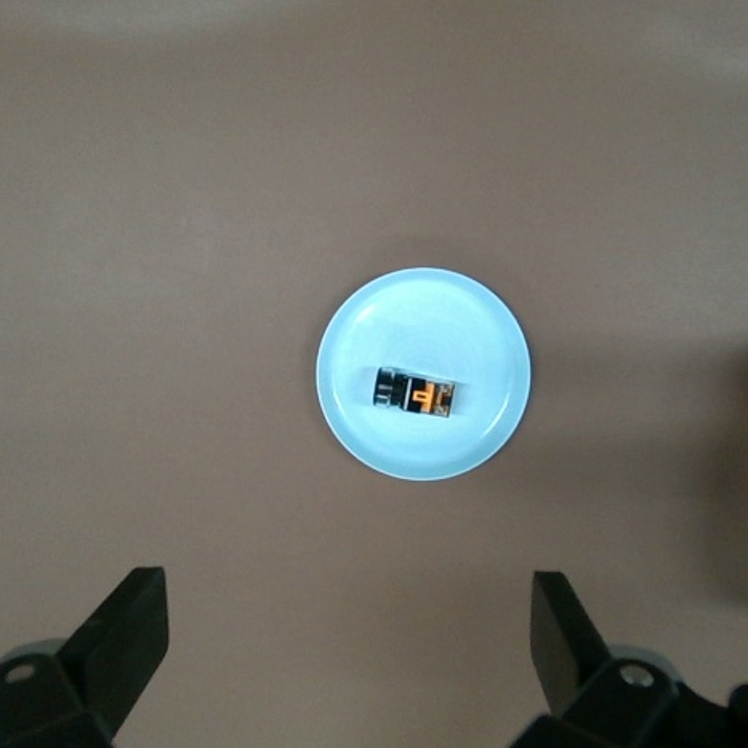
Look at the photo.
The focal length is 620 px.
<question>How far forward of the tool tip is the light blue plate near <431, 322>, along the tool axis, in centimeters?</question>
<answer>39.4 centimeters</answer>
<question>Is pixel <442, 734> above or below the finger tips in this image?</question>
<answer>Below</answer>
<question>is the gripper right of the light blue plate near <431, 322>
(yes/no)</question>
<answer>No</answer>
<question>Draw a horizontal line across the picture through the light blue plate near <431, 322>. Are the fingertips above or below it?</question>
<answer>Below</answer>
